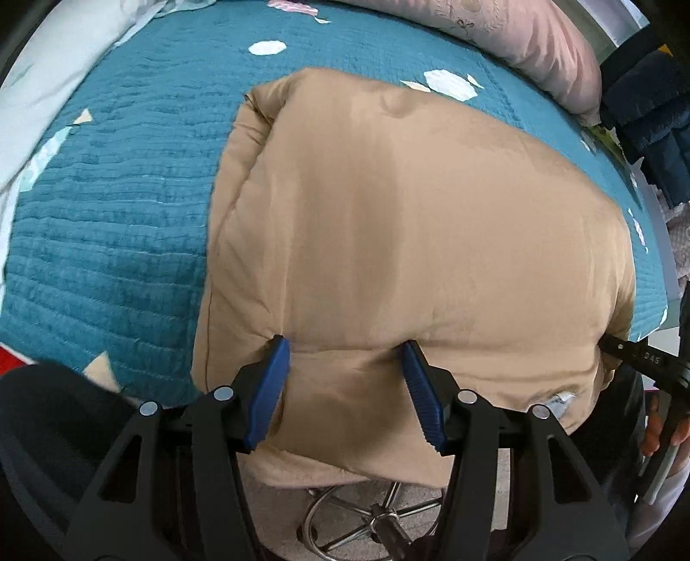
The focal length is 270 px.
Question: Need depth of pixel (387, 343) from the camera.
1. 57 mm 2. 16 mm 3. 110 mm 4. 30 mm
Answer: 3.

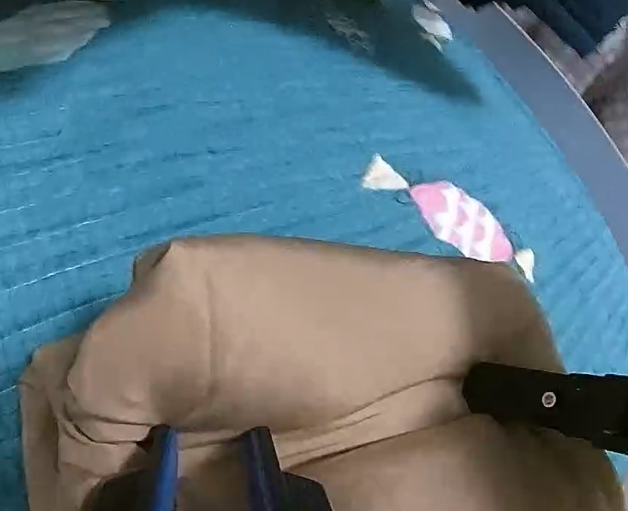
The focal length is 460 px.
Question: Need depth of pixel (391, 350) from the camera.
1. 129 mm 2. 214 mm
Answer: 1.

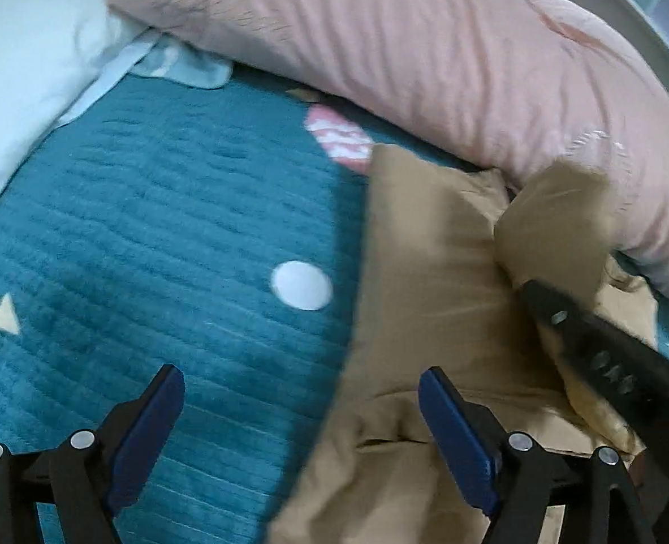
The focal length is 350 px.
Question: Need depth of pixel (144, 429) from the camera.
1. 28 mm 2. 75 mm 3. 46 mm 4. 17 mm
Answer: 2.

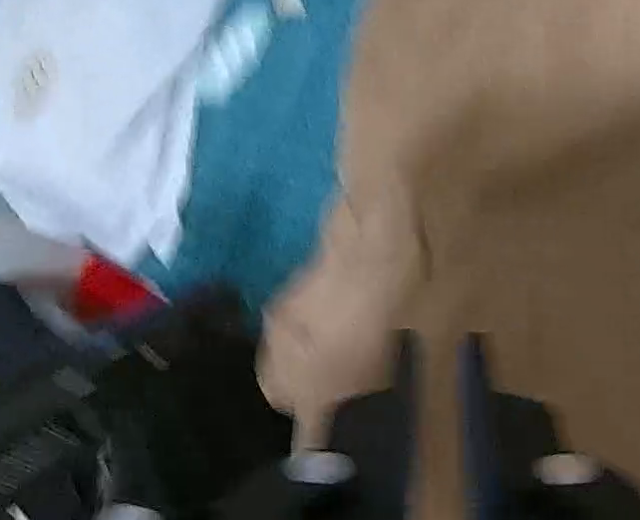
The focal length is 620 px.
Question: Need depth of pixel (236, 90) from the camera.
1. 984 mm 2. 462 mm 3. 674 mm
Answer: 2.

